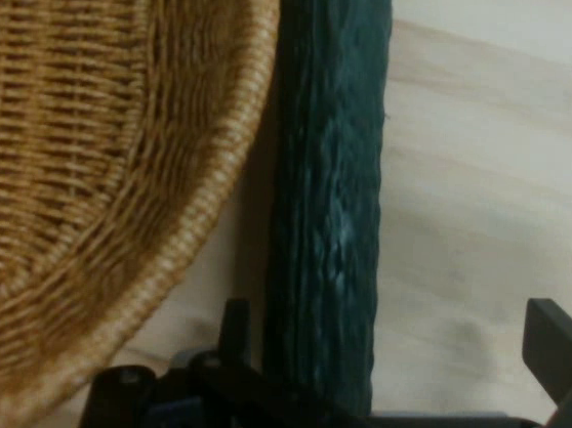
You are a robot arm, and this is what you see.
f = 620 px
**Question:** So how far away from us is the cucumber at (331, 212) in this picture, in centimetres?
**Answer:** The cucumber at (331, 212) appears at a camera distance of 17.9 centimetres.

**Question:** Give me the range from the camera to the spot at pixel (371, 150). (in centimetres)
**Answer:** The spot at pixel (371, 150) sits 18.7 centimetres from the camera.

**Question:** Is the spot at pixel (7, 304) more distant from the camera than 50 centimetres?
**Answer:** no

**Question:** Which has the lower depth value, the spot at pixel (310, 283) or the spot at pixel (136, 361)?
**Answer:** Checking the spot at pixel (310, 283) against the spot at pixel (136, 361), the one with less depth is the spot at pixel (310, 283).

